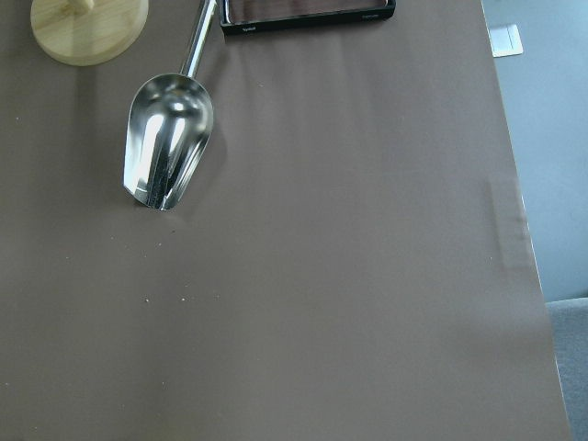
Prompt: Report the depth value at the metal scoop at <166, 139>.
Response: 47.0 cm

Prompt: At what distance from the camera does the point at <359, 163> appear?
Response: 48.0 cm

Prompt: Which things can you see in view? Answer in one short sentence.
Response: I can see a metal scoop, a round light-wood piece and part of a dark-edged tray or frame on a brownish table.

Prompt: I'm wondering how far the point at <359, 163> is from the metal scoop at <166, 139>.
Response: 21.7 cm

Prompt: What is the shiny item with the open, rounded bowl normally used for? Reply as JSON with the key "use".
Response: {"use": "scooping and transferring loose dry material"}

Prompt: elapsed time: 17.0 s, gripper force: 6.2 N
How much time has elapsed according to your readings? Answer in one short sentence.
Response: The elapsed time is 17.0 s.

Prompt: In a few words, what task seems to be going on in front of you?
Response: Unclear; possibly scooping something

